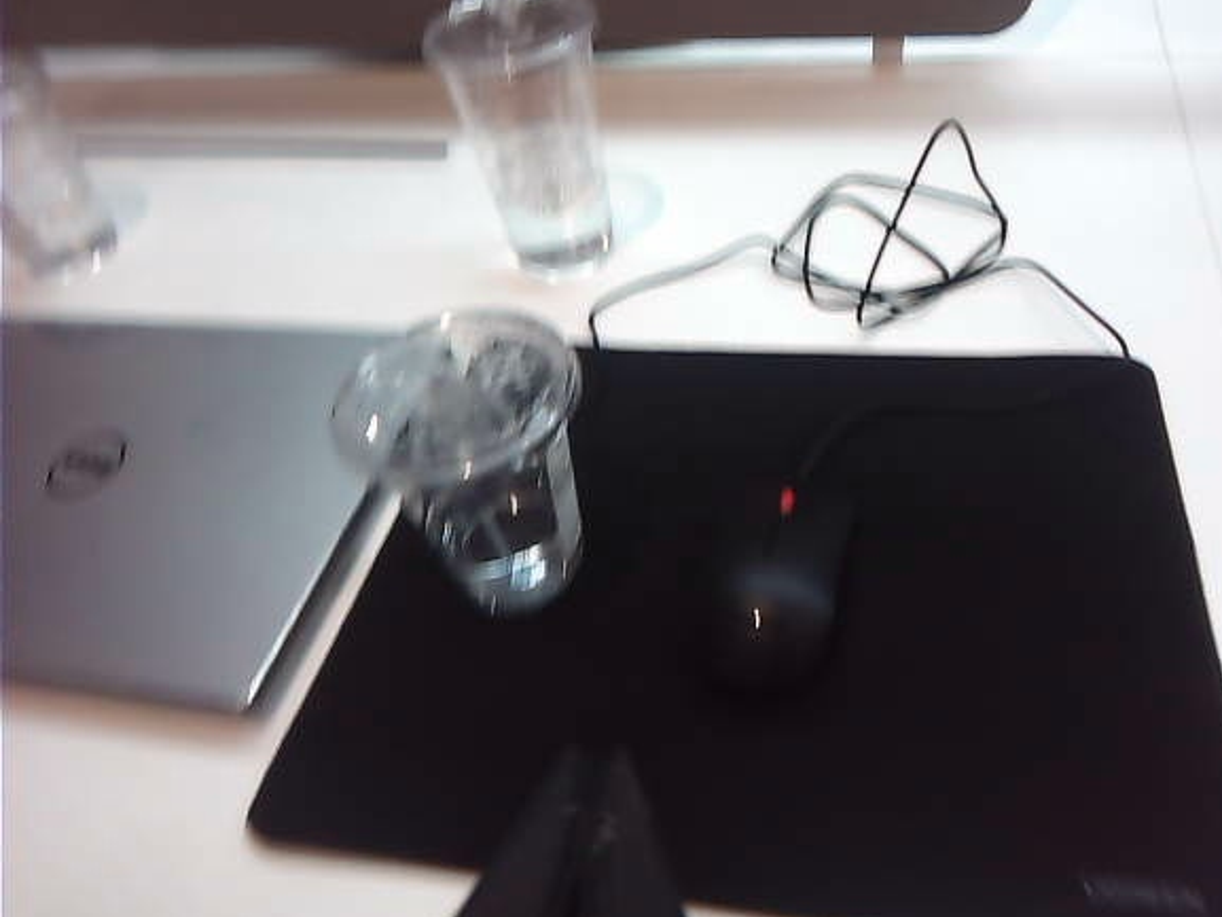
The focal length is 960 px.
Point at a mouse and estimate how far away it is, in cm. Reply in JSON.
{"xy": [774, 589], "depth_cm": 38.2}
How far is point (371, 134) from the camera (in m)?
0.769
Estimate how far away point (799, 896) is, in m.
0.325
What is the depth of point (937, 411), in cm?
47.6
